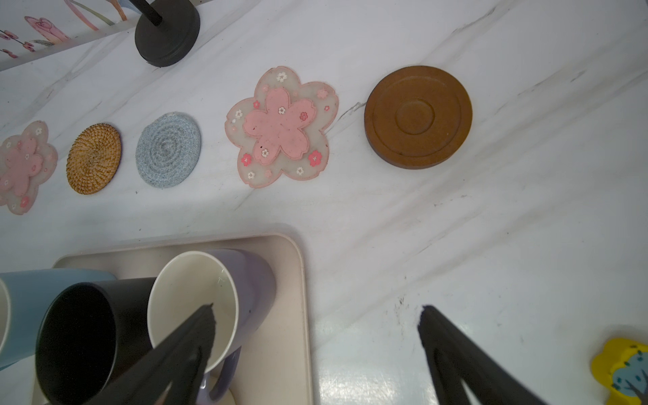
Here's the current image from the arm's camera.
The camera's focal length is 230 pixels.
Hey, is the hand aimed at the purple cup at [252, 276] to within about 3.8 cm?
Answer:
nope
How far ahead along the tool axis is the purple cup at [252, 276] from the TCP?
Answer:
9.1 cm
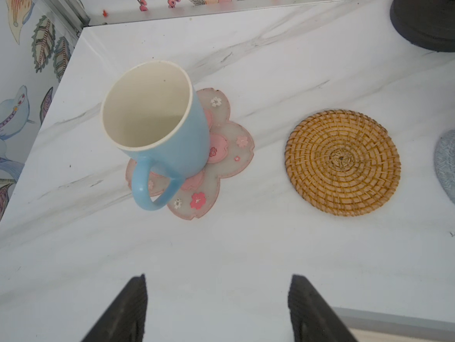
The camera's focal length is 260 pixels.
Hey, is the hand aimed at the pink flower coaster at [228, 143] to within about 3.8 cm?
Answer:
nope
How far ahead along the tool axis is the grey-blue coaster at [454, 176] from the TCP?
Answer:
13.5 cm
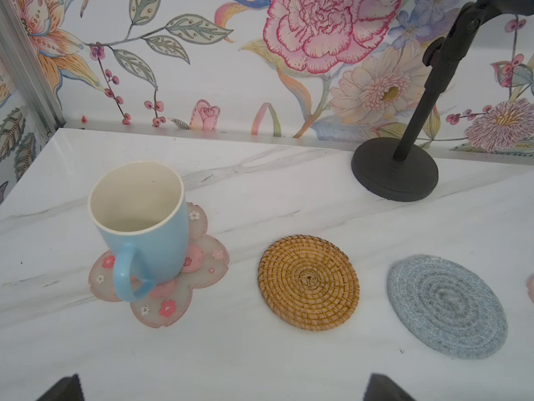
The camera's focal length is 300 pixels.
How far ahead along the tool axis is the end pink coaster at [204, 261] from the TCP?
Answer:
22.7 cm
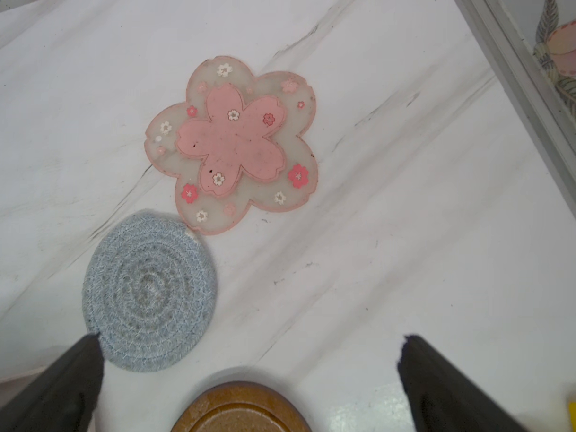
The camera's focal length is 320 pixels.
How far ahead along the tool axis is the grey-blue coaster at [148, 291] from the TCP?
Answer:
12.0 cm
